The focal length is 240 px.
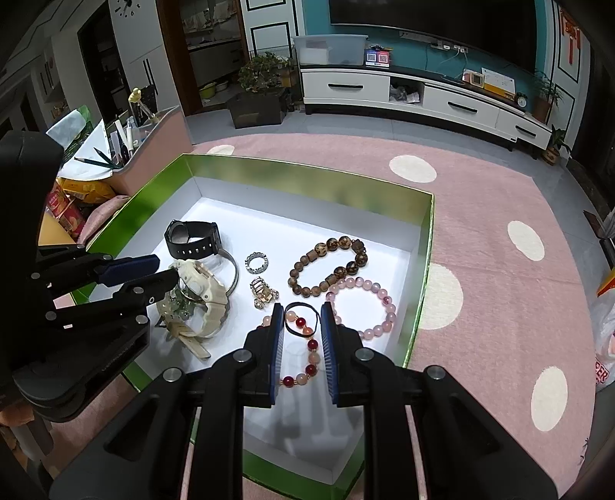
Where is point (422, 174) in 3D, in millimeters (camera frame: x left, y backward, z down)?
(-169, -297, -108)

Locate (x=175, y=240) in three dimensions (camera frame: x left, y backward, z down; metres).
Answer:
(0.140, -0.231, -0.010)

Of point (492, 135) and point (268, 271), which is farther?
point (492, 135)

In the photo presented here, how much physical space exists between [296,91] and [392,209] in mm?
1820

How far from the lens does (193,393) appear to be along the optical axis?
0.06 meters

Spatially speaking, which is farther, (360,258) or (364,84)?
(364,84)

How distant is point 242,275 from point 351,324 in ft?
0.36

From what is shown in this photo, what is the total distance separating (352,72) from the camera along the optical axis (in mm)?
1216

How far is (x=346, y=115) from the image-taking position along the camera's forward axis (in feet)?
4.99

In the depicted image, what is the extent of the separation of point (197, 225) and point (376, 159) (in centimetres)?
26.3

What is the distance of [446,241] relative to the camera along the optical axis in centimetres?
22.0

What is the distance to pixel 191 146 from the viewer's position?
0.42 meters

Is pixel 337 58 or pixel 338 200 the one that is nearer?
pixel 338 200

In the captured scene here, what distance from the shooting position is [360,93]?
133.0 cm

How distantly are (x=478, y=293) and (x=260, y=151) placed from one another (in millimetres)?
365

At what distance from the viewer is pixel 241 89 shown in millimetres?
2507

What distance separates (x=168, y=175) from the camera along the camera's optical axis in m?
0.24
